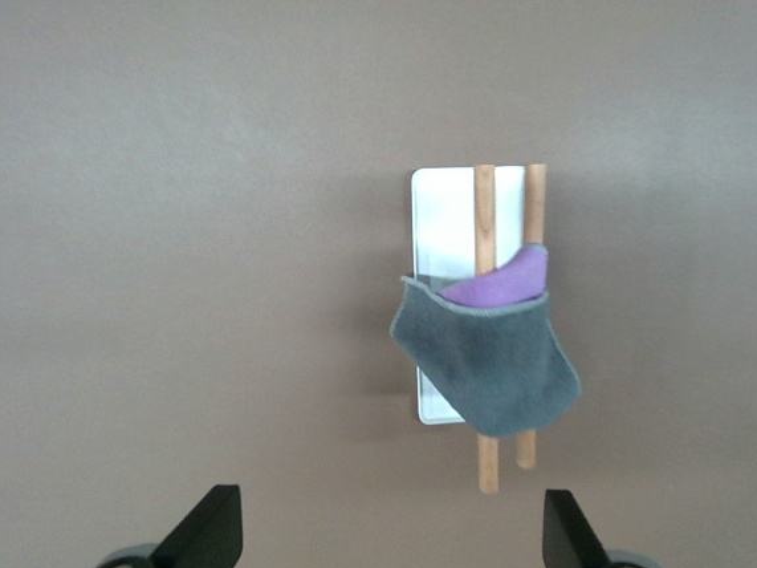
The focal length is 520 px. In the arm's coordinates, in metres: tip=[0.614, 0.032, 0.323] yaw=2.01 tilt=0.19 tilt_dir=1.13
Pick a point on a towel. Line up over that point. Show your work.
Towel: at (491, 361)
Where the gripper would land: (373, 311)
Error right in the image ≈ 0.078 m
Error up in the image ≈ -0.010 m
Image right, in the arm's axes = (cos(yaw), sin(yaw)) = (cos(2.01), sin(2.01)) = (-0.425, 0.905)
Image up, in the arm's axes = (-sin(yaw), cos(yaw)) = (-0.905, -0.425)
Move = error right × image right + error up × image up = 0.078 × (-0.425, 0.905) + (-0.010) × (-0.905, -0.425) = (-0.024, 0.075) m
Goal = tip + move = (0.614, 0.032) + (-0.024, 0.075) = (0.590, 0.107) m
Length of the move = √((-0.024)² + 0.075²) = 0.079 m
Lined up before moving (within 0.02 m)? 0.079 ≥ 0.02, so no
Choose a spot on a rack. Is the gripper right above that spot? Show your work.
Rack: at (442, 226)
Where the gripper would land: (373, 311)
Error right in the image ≈ 0.065 m
Error up in the image ≈ 0.078 m
Image right, in the arm's axes = (cos(yaw), sin(yaw)) = (cos(2.01), sin(2.01)) = (-0.425, 0.905)
Image up, in the arm's axes = (-sin(yaw), cos(yaw)) = (-0.905, -0.425)
Move = error right × image right + error up × image up = 0.065 × (-0.425, 0.905) + 0.078 × (-0.905, -0.425) = (-0.098, 0.026) m
Goal = tip + move = (0.614, 0.032) + (-0.098, 0.026) = (0.516, 0.058) m
Length of the move = √((-0.098)² + 0.026²) = 0.101 m
Lined up (within 0.02 m)? 0.101 ≥ 0.02, so no
